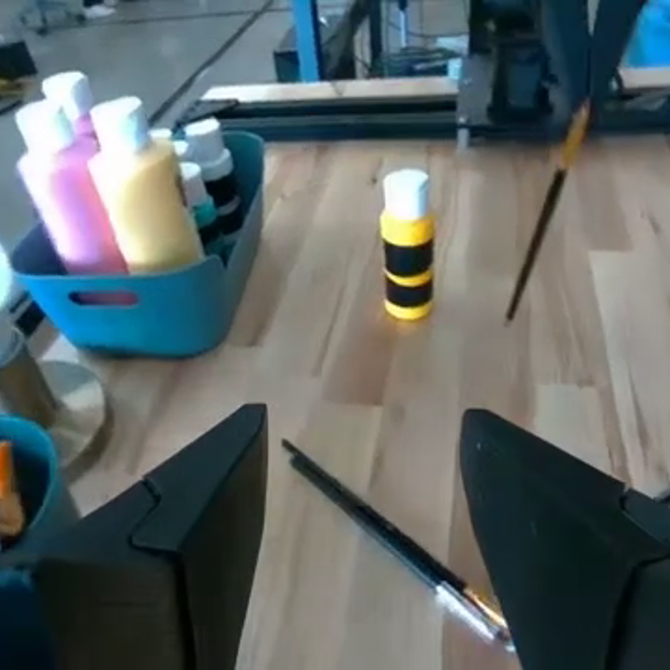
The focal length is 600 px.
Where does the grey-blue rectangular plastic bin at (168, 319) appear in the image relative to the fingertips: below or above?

Above

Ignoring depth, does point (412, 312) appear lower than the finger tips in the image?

No

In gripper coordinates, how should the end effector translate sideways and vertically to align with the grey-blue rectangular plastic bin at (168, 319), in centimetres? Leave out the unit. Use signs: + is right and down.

(-10.5, 6.4)

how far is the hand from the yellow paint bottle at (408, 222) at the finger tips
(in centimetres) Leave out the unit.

28.1

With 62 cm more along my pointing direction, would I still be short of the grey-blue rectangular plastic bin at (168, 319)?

No

